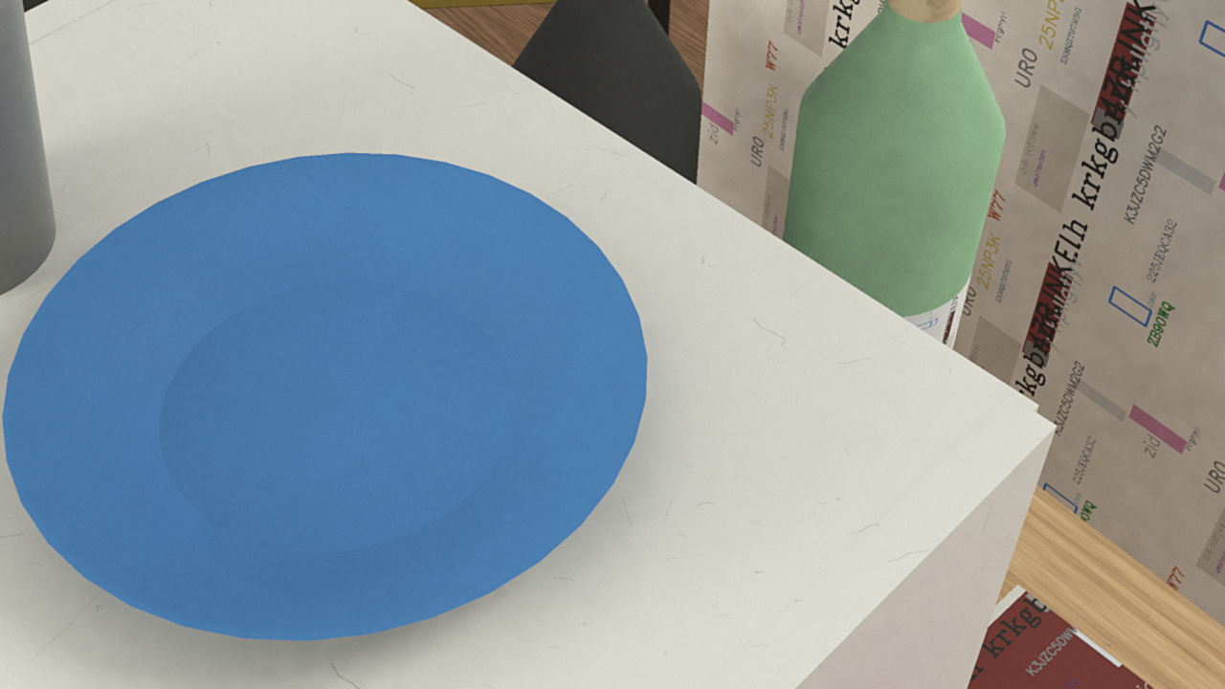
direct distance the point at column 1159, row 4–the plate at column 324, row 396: 27.3in.
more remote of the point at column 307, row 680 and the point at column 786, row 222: The point at column 786, row 222.
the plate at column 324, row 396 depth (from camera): 19.8in.
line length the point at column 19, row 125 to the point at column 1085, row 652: 21.0in.
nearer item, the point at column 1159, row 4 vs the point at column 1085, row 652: The point at column 1085, row 652.
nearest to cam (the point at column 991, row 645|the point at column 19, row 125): The point at column 19, row 125.
